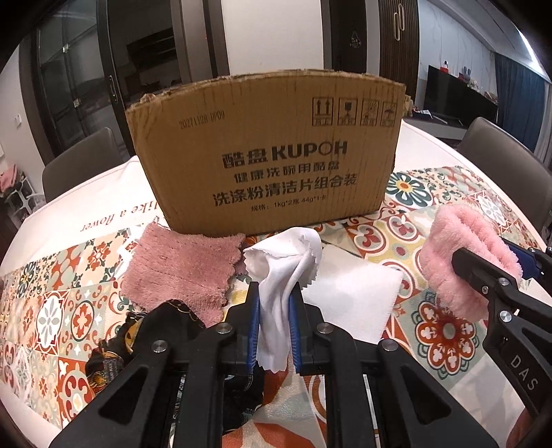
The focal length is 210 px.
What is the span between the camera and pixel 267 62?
3.107 ft

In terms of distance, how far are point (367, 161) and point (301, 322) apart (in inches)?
6.24

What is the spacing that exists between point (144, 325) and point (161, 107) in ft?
0.477

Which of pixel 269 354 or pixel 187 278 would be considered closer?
pixel 269 354

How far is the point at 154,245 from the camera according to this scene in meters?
0.170

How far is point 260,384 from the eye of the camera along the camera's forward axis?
0.110 m

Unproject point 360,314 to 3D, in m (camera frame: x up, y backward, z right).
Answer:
(-0.063, -0.148, 0.068)

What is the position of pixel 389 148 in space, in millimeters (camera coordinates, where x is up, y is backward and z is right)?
(81, -167, 109)

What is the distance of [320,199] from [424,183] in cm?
22.4

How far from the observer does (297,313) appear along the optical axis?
0.087 metres

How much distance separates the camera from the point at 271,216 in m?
0.203

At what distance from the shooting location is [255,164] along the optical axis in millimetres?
160

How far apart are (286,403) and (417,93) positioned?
326.0 cm

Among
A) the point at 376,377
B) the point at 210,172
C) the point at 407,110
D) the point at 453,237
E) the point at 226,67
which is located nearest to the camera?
the point at 376,377

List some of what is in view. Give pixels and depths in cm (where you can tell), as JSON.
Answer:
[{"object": "dusty pink towel", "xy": [183, 272], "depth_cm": 16.3}, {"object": "cardboard box", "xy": [266, 159], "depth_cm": 15.8}, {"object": "black patterned cloth", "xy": [152, 331], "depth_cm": 10.9}, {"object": "thin white cloth", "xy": [281, 269], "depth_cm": 10.3}, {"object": "white folded sheet", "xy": [352, 293], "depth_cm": 16.1}, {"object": "pink band", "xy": [447, 242]}]

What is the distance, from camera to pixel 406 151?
0.362m

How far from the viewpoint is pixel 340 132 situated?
150 millimetres

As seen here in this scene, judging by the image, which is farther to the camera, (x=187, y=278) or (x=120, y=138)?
(x=120, y=138)
